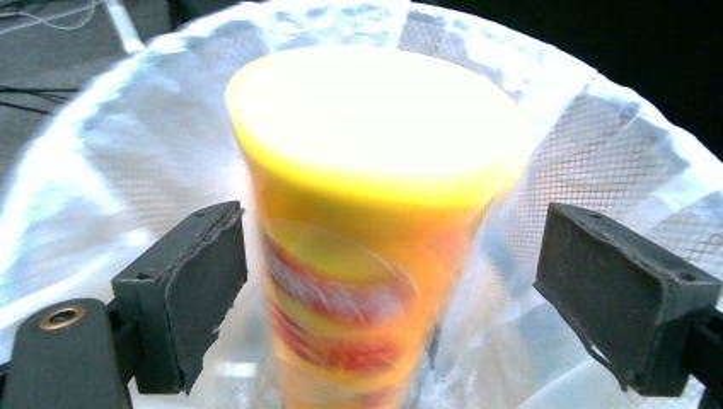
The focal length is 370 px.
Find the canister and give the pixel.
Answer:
(367, 230)

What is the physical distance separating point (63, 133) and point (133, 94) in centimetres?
2.8

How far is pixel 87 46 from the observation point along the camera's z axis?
1.490 metres

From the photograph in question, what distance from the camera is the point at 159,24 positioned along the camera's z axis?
1.638 meters

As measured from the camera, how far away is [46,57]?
1.425 m

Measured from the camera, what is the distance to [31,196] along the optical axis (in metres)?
0.103

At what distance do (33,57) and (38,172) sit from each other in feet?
6.052

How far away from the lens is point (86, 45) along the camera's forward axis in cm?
149.3

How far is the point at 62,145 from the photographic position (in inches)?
4.41

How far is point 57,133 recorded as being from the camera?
113mm

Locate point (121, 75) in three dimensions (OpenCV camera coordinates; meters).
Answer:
(-0.086, -0.046, 0.131)

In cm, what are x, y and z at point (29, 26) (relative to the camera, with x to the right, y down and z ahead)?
(-136.0, -73.2, 151.0)

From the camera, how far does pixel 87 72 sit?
1411 millimetres
